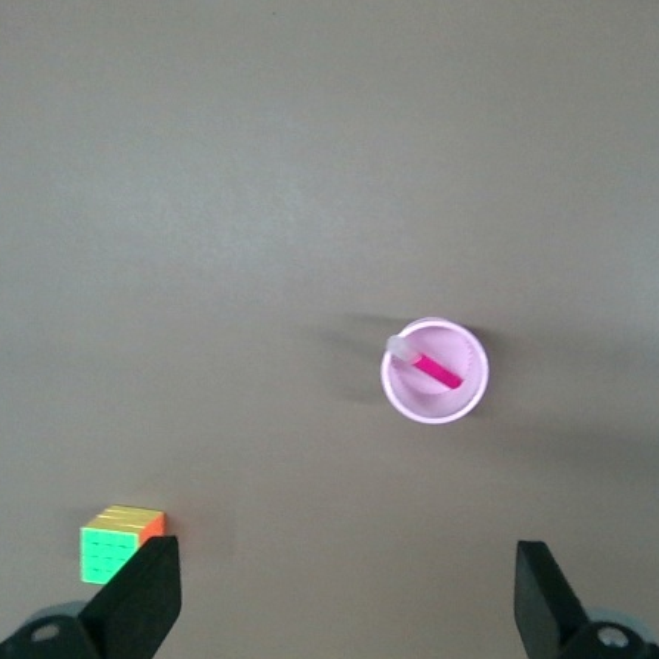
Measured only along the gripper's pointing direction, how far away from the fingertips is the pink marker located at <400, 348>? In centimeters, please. Roughly 32.0 centimeters ahead of the tips.
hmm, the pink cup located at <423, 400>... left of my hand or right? Right, I think.
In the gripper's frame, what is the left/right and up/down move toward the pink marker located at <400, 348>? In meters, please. To center the pink marker located at <400, 348> on the tool axis, the gripper moves 0.024 meters to the right and 0.043 meters up.
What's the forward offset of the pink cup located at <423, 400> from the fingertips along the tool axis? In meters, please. 0.394 meters along the approach axis.
